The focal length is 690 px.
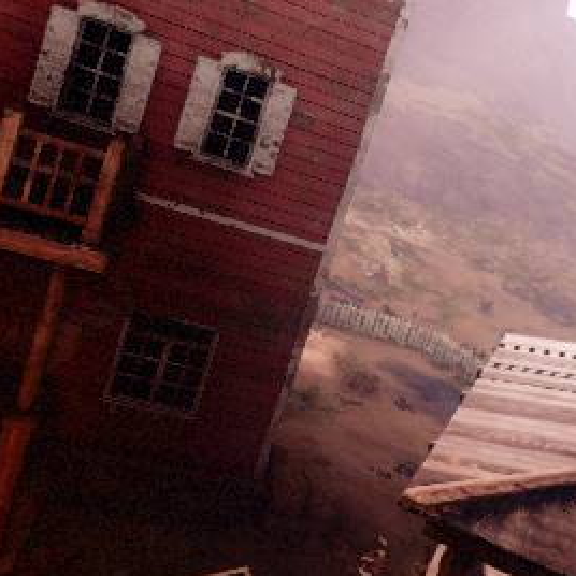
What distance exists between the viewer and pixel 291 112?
34.2 ft

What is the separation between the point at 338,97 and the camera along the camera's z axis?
34.1ft

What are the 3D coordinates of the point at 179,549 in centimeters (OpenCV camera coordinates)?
(-156, 397, 1130)

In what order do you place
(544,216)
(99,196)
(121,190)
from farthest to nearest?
1. (544,216)
2. (121,190)
3. (99,196)

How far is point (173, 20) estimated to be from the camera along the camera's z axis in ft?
32.6

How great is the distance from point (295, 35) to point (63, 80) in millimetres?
3322

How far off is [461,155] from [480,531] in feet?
149

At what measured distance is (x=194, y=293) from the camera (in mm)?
10968

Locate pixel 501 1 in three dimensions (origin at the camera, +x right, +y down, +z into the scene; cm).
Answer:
(2364, -3169, 7092)

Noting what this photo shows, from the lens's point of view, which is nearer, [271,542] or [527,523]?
[527,523]

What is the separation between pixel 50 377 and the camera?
11112 millimetres

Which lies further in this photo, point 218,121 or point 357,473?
point 357,473

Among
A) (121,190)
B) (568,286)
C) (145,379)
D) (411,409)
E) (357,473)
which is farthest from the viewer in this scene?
(568,286)

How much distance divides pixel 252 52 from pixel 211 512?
7.46m

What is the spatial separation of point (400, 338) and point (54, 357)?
60.6 feet

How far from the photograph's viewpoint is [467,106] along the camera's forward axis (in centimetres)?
5779

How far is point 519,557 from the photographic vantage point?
5.90 m

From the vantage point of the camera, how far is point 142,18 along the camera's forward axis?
32.6ft

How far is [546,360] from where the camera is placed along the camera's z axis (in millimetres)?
12786

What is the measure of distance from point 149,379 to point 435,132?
43.2 m

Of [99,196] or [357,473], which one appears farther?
[357,473]

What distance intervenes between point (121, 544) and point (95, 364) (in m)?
2.71

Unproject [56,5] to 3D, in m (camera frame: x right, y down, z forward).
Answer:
(-3.10, -3.93, 9.81)
